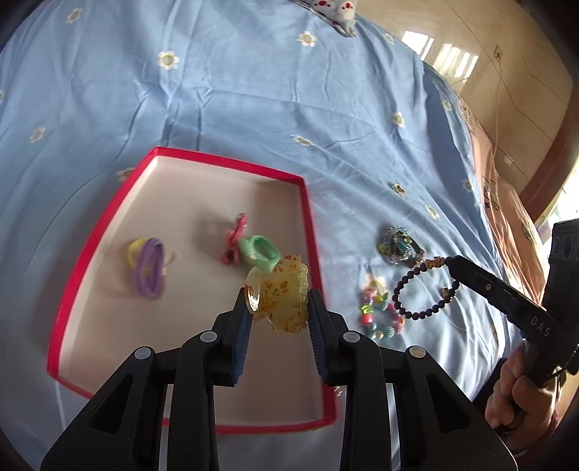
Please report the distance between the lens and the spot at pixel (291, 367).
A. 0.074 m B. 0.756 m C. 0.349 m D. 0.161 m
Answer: D.
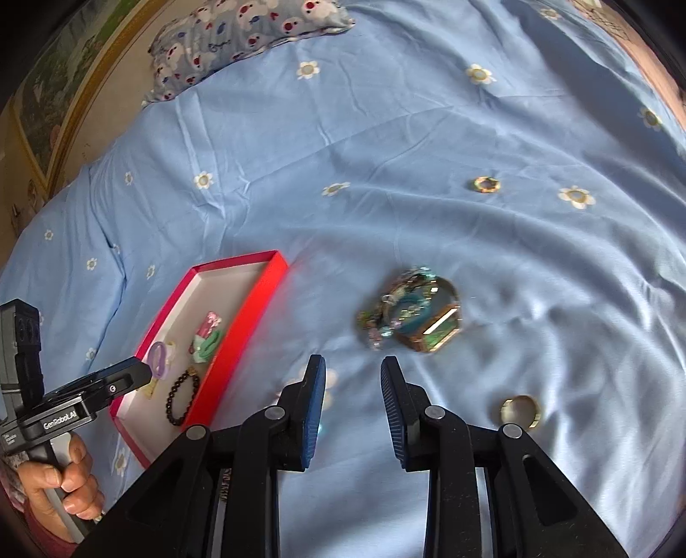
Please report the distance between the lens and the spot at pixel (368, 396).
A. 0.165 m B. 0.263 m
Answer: A.
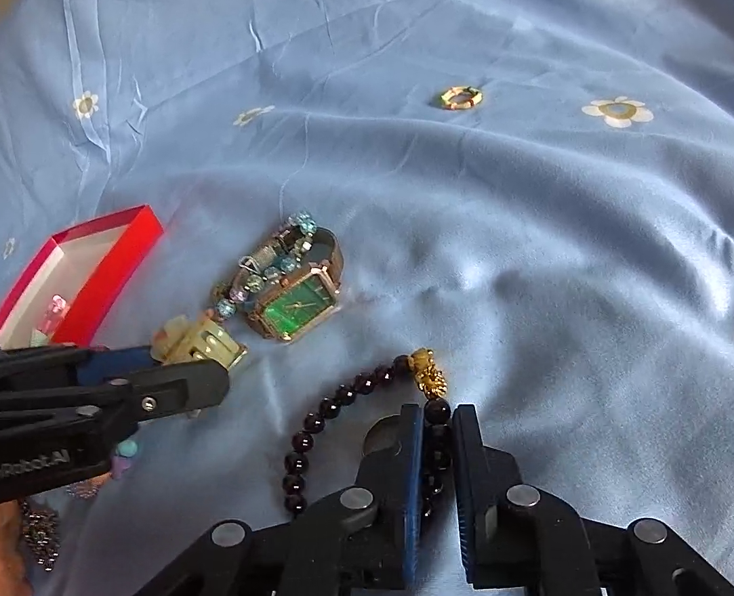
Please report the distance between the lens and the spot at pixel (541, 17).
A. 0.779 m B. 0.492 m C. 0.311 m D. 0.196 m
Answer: C.
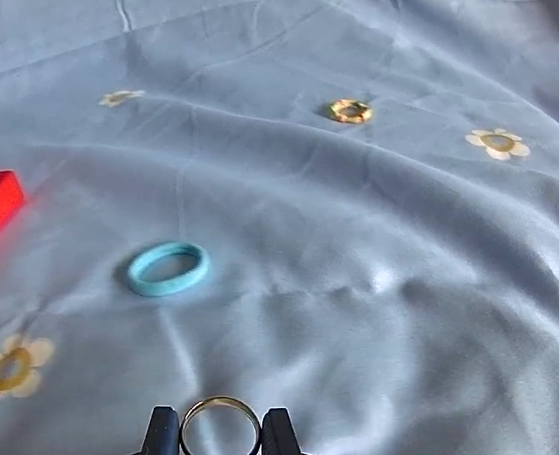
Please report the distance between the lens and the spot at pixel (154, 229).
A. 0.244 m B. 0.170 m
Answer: A.
